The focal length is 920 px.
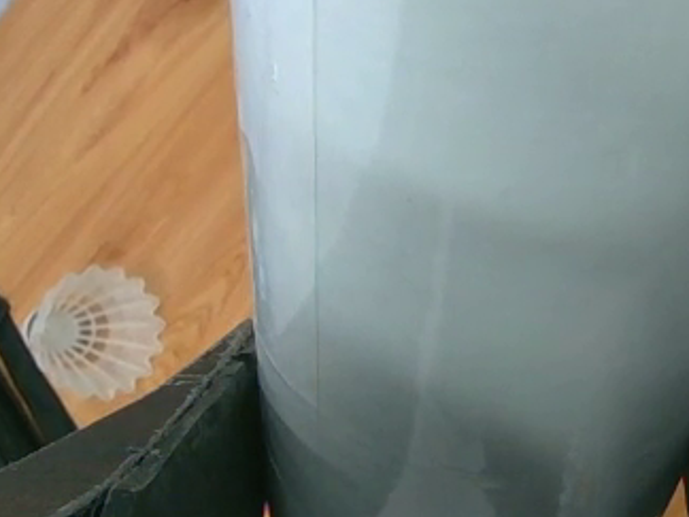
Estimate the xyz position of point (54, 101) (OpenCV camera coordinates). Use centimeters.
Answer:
(-17.5, -9.8, 59.8)

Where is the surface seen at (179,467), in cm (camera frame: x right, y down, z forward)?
(-1.6, 2.1, 9.8)

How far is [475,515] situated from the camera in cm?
10.6

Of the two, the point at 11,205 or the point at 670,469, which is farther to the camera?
the point at 11,205

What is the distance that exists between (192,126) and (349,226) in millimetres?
442

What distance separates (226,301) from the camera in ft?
1.509

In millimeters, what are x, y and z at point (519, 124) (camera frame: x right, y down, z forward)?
(14, -11, 73)

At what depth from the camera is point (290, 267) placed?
0.317 feet

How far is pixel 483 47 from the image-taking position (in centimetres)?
6.9

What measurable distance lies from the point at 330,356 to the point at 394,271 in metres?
0.017

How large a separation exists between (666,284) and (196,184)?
42.9 cm

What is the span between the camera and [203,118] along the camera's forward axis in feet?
1.683

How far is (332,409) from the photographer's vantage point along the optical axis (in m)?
0.104

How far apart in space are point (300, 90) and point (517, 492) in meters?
0.052

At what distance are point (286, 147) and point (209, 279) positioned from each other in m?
0.391

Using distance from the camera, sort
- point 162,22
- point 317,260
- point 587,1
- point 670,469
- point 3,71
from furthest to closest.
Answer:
point 3,71, point 162,22, point 670,469, point 317,260, point 587,1

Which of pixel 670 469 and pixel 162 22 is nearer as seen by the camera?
pixel 670 469

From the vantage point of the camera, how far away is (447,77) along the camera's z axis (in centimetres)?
7.2

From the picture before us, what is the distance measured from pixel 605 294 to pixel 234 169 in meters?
0.412

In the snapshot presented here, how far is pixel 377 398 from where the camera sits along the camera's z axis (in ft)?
0.323

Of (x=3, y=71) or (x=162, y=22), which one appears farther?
(x=3, y=71)

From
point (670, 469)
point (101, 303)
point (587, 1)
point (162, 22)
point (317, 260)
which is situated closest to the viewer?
point (587, 1)

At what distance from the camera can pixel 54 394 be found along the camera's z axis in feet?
1.682
